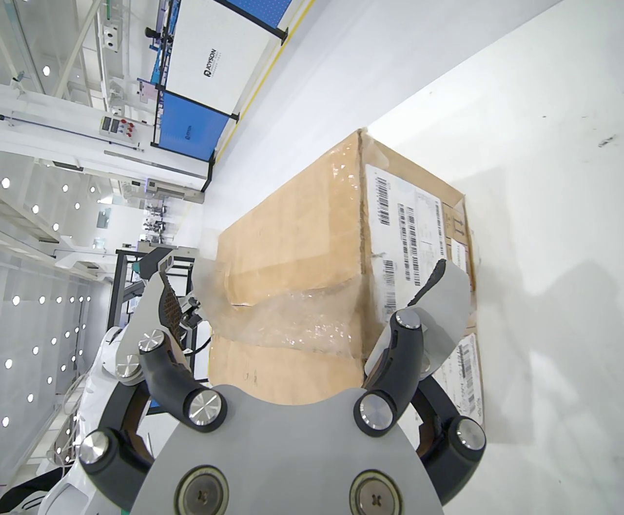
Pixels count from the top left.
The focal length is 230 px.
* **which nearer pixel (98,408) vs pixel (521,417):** pixel (521,417)
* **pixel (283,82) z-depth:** 228.2 cm
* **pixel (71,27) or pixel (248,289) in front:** pixel (248,289)
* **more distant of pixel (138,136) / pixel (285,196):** pixel (138,136)
